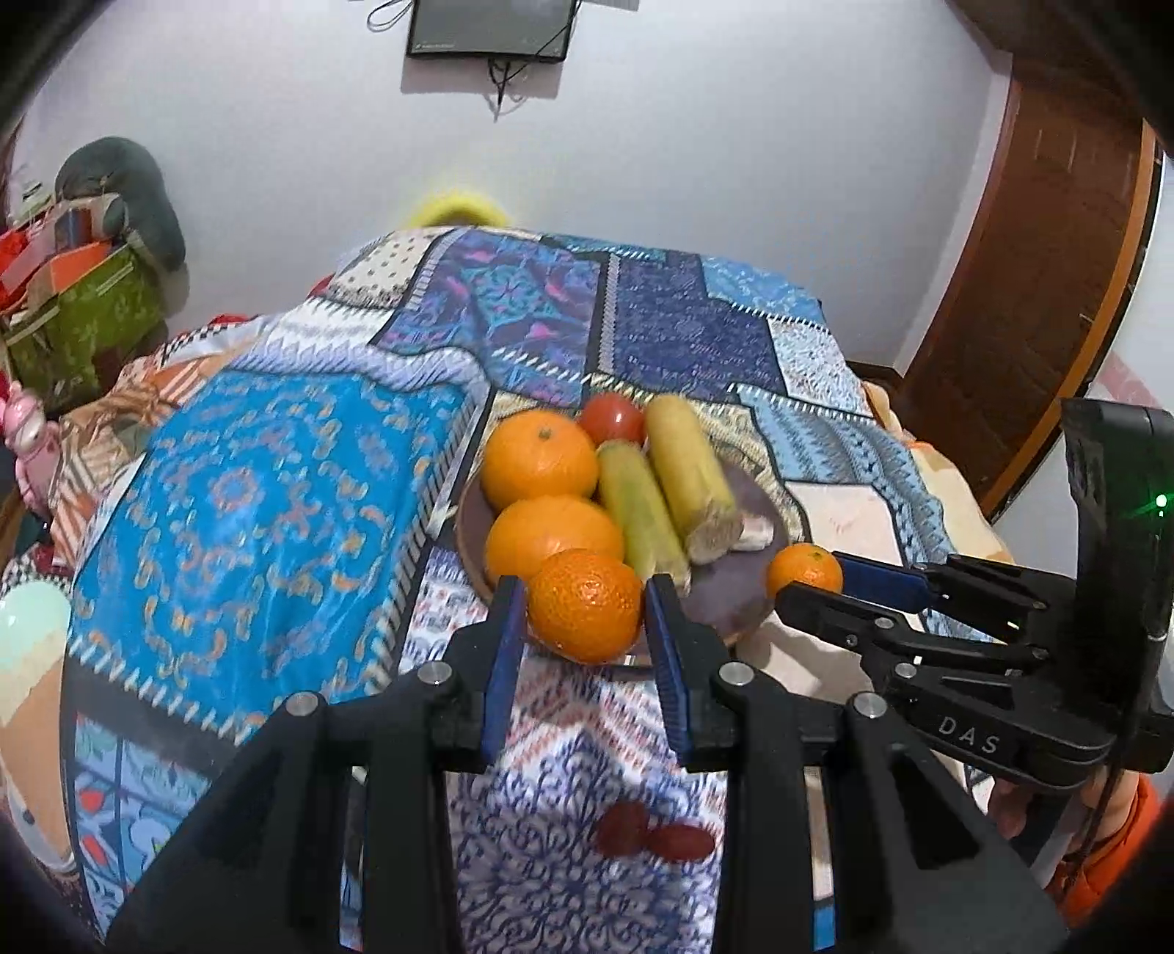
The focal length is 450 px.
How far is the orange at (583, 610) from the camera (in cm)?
13.0
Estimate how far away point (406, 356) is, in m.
0.332
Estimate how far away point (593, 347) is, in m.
0.432
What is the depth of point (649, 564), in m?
0.202
